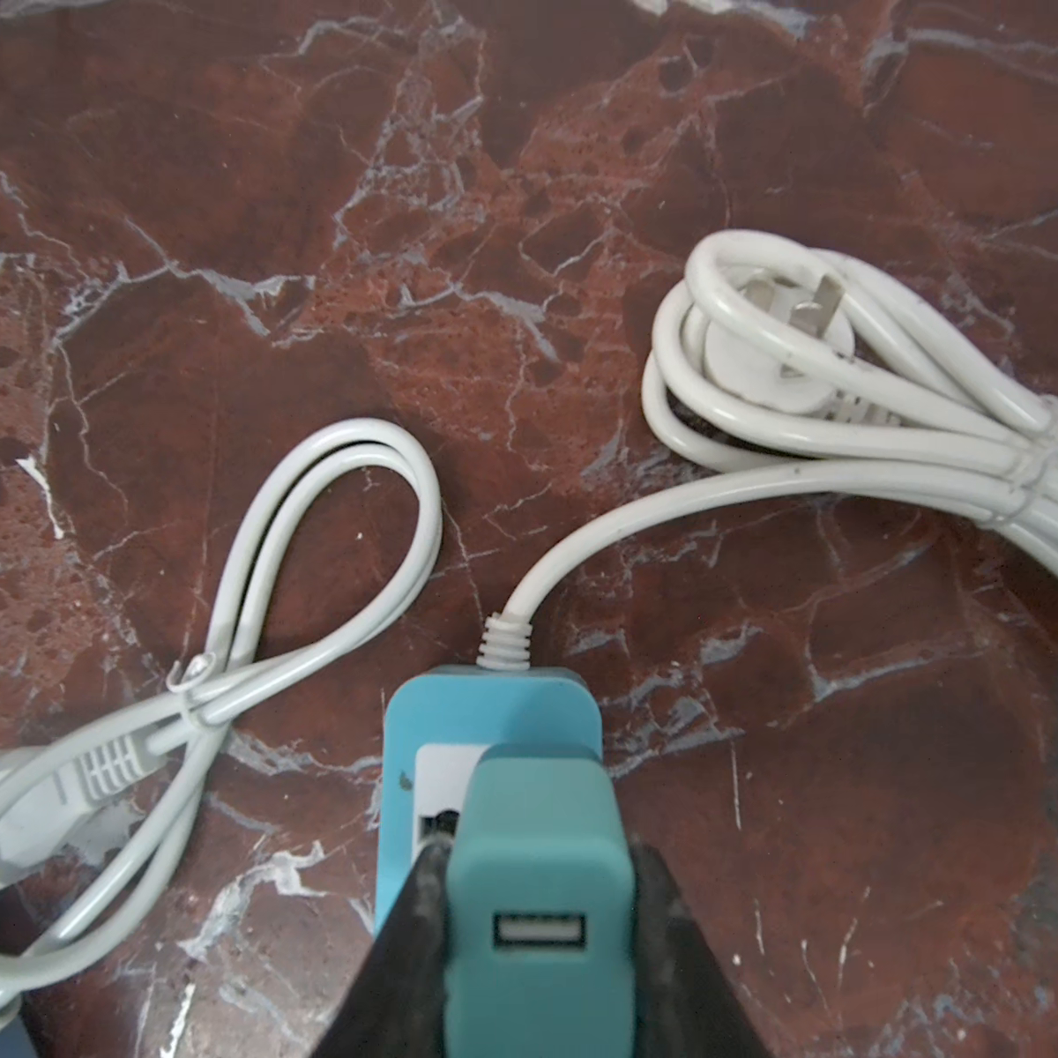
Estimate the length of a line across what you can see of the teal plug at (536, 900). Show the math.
Actual size ≈ 2.5 cm
Edges: (448, 900), (633, 901)
Size in the image = √((633 − 448)² + (901 − 900)²) = 185 px
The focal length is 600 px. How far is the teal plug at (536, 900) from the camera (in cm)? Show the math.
Distance = focal length × actual size / size in the image = 600 × 2.5 / 185 = 8.1 cm
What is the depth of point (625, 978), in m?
0.081
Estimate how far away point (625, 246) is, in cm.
18.3
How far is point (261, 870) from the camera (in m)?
0.159
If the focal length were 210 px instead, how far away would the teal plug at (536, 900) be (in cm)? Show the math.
Distance = focal length × actual size / size in the image = 210 × 2.5 / 185 = 2.8 cm
